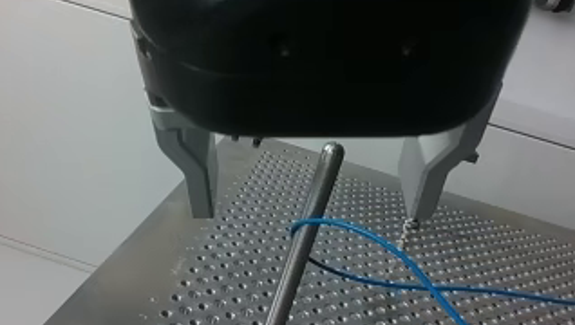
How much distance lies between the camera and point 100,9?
1224 millimetres

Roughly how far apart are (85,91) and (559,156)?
106.2 centimetres

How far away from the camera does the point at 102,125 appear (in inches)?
51.65

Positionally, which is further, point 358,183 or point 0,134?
point 0,134

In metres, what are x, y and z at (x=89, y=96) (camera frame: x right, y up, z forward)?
(-0.468, 0.156, 1.292)

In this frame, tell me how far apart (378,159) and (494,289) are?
28.36 inches

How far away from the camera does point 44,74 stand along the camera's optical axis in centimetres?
128.9

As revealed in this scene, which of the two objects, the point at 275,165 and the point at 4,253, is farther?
the point at 4,253

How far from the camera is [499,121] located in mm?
1180

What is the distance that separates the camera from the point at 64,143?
134.3 centimetres

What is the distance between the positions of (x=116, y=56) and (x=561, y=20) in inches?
40.86

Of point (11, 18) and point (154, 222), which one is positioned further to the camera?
point (11, 18)

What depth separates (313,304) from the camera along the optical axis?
1.394 feet

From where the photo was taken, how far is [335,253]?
0.513 metres

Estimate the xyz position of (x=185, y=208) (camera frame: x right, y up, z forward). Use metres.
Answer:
(-0.096, -0.043, 0.512)

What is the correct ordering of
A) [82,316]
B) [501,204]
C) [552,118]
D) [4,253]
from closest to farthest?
[82,316] → [501,204] → [552,118] → [4,253]

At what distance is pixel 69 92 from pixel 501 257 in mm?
1052

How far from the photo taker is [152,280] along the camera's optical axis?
15.55 inches

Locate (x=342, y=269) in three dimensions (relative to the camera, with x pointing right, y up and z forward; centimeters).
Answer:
(4.9, -9.6, 48.9)

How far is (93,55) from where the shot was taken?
4.122ft

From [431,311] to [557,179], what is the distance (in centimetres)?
86.1

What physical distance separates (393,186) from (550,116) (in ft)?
2.648

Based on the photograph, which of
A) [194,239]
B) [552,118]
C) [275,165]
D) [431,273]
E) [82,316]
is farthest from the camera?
[552,118]
